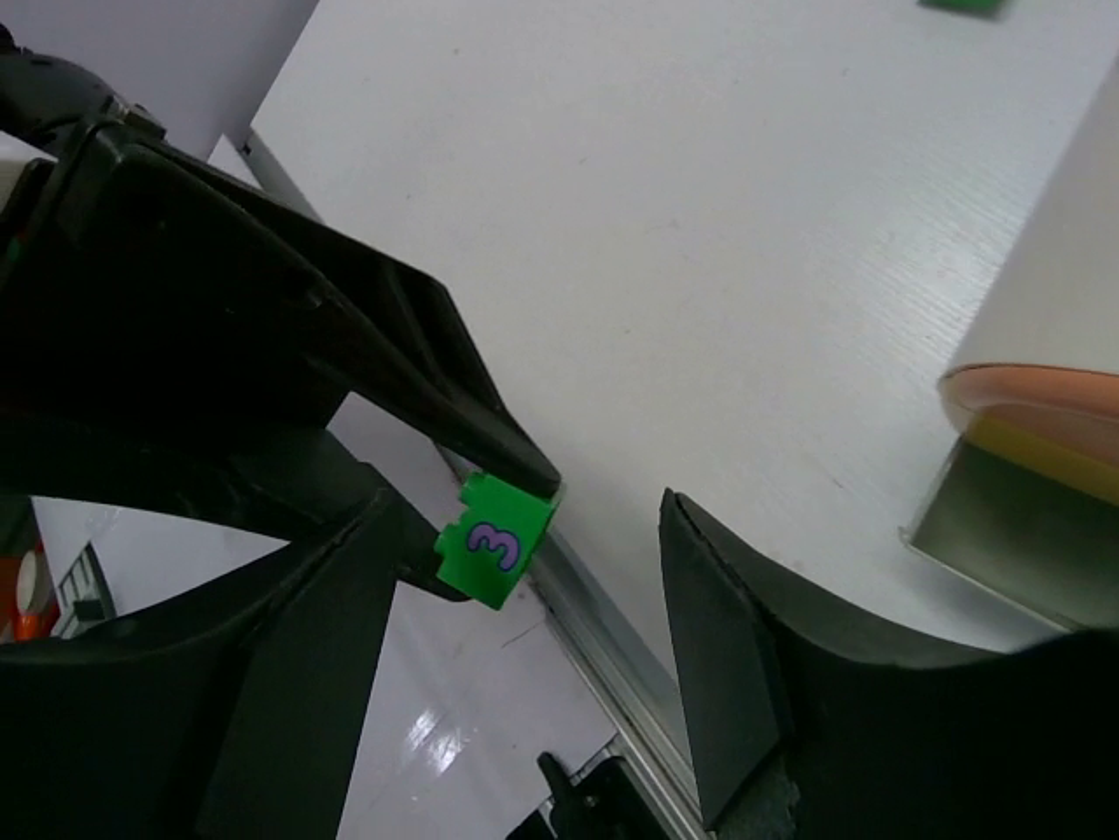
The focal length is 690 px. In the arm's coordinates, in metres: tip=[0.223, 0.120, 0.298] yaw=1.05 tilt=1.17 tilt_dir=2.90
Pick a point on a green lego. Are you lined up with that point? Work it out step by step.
Green lego: pixel (486, 546)
Spot straight below the gripper: (820, 546)
Gap right in the image: about -0.027 m
Gap up in the image: about -0.007 m
Image right, in the arm's axes = (cos(yaw), sin(yaw)) = (cos(1.05), sin(1.05)) = (0.498, 0.867)
Image up, in the arm's axes = (-sin(yaw), cos(yaw)) = (-0.867, 0.498)
Move = gap right * image right + gap up * image up = -0.027 * (0.498, 0.867) + (-0.007) * (-0.867, 0.498) = (-0.007, -0.027) m
Target = tip + move = (0.223, 0.120) + (-0.007, -0.027) = (0.216, 0.093) m
Distance to move = sqrt((-0.007)^2 + (-0.027)^2) = 0.028 m
Lined up (within 0.02 m)? 0.028 >= 0.02, so no
